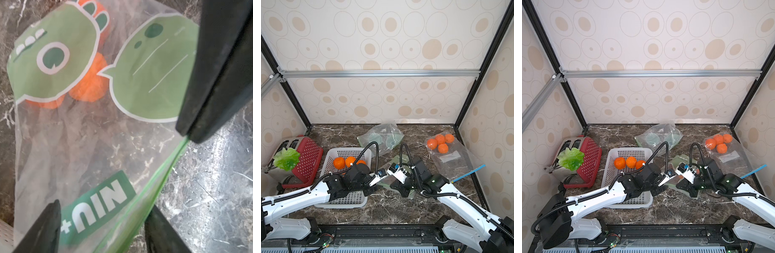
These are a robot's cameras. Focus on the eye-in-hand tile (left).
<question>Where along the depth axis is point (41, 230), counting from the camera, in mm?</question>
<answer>It's about 68mm away.</answer>
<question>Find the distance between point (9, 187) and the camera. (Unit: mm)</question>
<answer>Point (9, 187) sits about 233mm away.</answer>
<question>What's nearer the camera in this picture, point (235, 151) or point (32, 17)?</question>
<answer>Going with point (235, 151).</answer>
